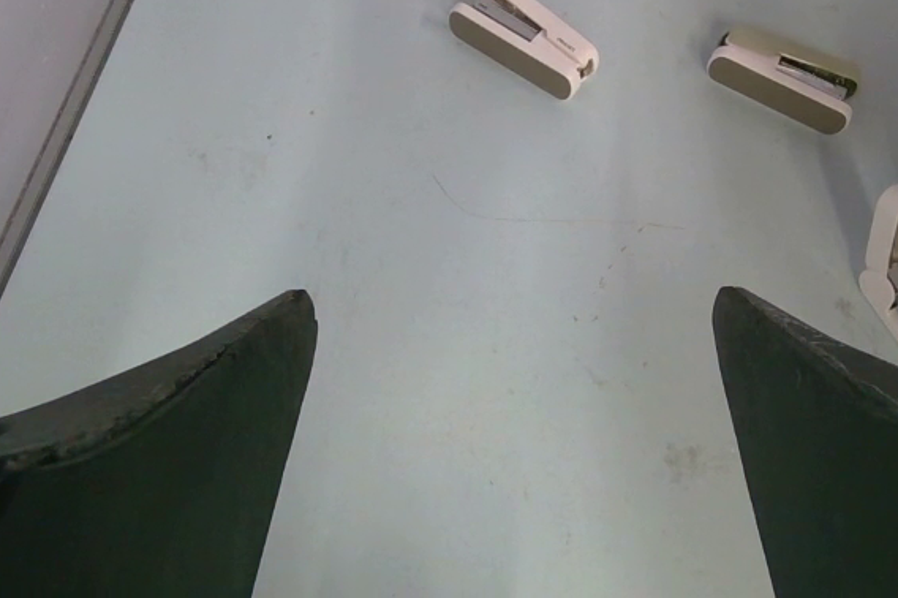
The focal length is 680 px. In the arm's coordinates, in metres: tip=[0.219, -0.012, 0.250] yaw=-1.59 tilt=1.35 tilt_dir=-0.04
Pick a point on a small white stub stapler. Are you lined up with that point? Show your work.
Small white stub stapler: at (508, 27)
Where the gripper would land if lowered vertically: (480, 455)
Offset right in the image ~ 0.011 m
Offset up in the image ~ 0.279 m
Image right, in the arm's axes = (cos(yaw), sin(yaw)) = (cos(-1.59), sin(-1.59)) = (-0.019, -1.000)
Image up, in the arm's axes = (-sin(yaw), cos(yaw)) = (1.000, -0.019)
Move = offset right * image right + offset up * image up = 0.011 * (-0.019, -1.000) + 0.279 * (1.000, -0.019) = (0.279, -0.016) m
Target = tip + move = (0.219, -0.012) + (0.279, -0.016) = (0.498, -0.028) m
Distance to move = sqrt(0.279**2 + (-0.016)**2) = 0.279 m
Lined up (within 0.02 m)? 0.279 >= 0.02, so no
